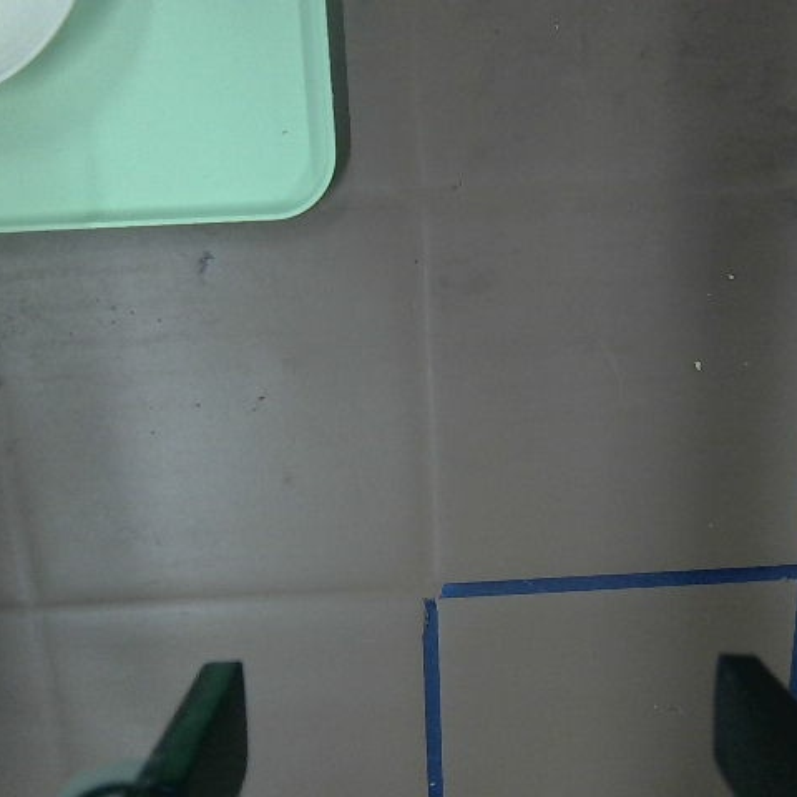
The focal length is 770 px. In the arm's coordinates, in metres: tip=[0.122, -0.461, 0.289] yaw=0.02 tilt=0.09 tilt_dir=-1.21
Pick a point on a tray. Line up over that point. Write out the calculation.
Tray: pixel (166, 112)
Where the gripper would land: (428, 410)
Offset right in the image ~ -0.132 m
Offset up in the image ~ 0.163 m
Image right, in the arm's axes = (cos(yaw), sin(yaw)) = (cos(0.02), sin(0.02)) = (1.000, 0.020)
Image up, in the arm's axes = (-sin(yaw), cos(yaw)) = (-0.020, 1.000)
Move = offset right * image right + offset up * image up = -0.132 * (1.000, 0.020) + 0.163 * (-0.020, 1.000) = (-0.135, 0.160) m
Target = tip + move = (0.122, -0.461) + (-0.135, 0.160) = (-0.013, -0.301) m
Distance to move = sqrt((-0.135)**2 + 0.160**2) = 0.209 m
Lined up before the move (within 0.02 m)? 0.209 >= 0.02, so no
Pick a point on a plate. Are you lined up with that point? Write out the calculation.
Plate: pixel (10, 32)
Where the gripper would land: (428, 410)
Offset right in the image ~ -0.206 m
Offset up in the image ~ 0.202 m
Image right, in the arm's axes = (cos(yaw), sin(yaw)) = (cos(0.02), sin(0.02)) = (1.000, 0.020)
Image up, in the arm's axes = (-sin(yaw), cos(yaw)) = (-0.020, 1.000)
Move = offset right * image right + offset up * image up = -0.206 * (1.000, 0.020) + 0.202 * (-0.020, 1.000) = (-0.210, 0.198) m
Target = tip + move = (0.122, -0.461) + (-0.210, 0.198) = (-0.088, -0.263) m
Distance to move = sqrt((-0.210)**2 + 0.198**2) = 0.289 m
Lined up (within 0.02 m)? 0.289 >= 0.02, so no
